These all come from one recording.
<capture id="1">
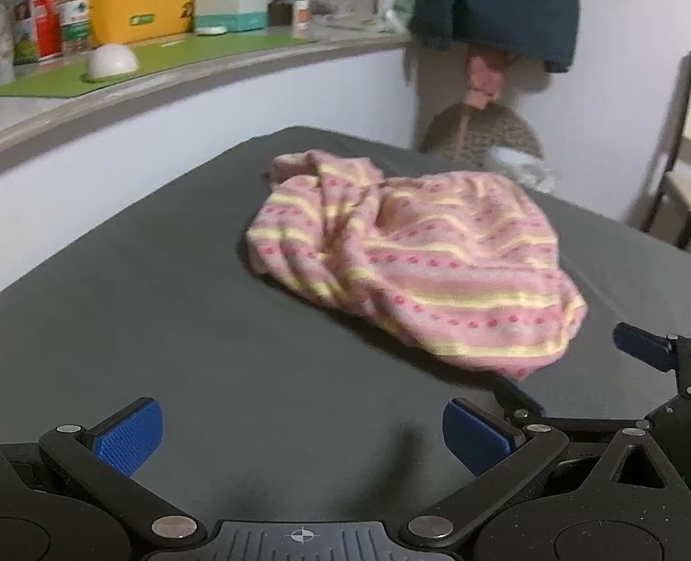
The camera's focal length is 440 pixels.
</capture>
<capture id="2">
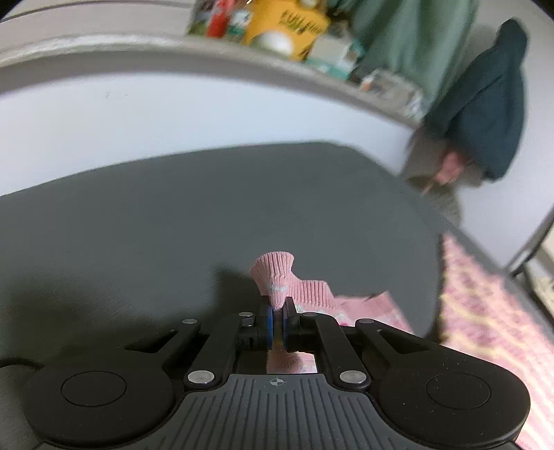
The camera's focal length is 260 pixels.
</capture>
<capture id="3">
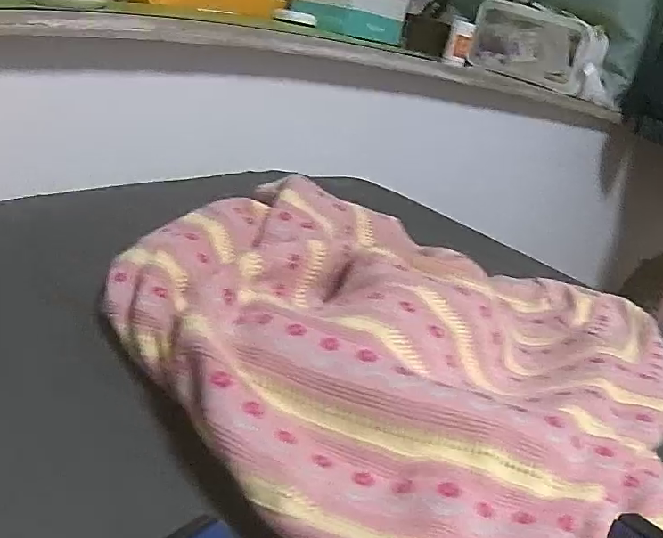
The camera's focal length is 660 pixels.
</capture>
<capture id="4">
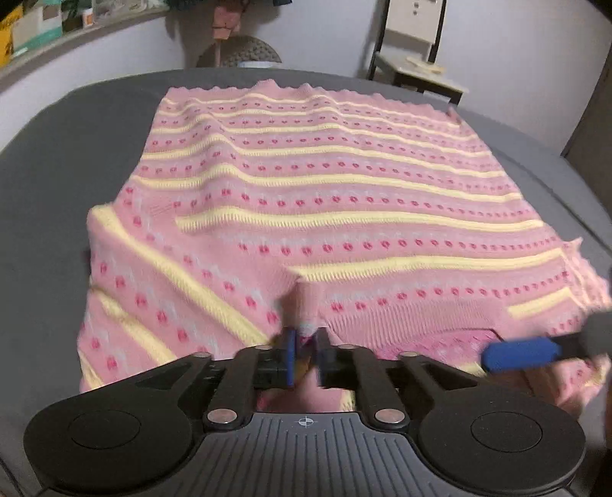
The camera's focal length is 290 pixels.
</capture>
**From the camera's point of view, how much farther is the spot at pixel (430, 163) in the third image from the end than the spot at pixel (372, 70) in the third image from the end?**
17.4 cm

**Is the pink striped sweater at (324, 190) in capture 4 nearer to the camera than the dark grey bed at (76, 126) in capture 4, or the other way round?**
the pink striped sweater

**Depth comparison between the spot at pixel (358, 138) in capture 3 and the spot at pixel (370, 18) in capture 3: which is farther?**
the spot at pixel (370, 18) in capture 3

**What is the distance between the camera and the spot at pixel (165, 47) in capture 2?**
20.9 cm

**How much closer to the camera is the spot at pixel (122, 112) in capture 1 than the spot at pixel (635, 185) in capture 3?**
101.5 cm

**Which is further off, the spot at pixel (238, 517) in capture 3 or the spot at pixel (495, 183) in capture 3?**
the spot at pixel (495, 183) in capture 3

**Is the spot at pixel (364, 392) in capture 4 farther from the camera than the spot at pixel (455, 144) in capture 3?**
no

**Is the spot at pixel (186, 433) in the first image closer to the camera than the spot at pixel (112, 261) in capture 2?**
no

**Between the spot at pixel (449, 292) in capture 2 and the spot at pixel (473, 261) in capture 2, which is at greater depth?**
the spot at pixel (473, 261) in capture 2

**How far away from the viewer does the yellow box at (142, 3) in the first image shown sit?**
75.0 cm

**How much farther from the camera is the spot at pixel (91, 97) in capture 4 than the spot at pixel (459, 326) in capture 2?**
11.9 cm

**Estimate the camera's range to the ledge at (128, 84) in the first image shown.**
42.0 cm

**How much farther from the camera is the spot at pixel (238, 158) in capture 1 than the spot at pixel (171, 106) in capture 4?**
31.4 cm

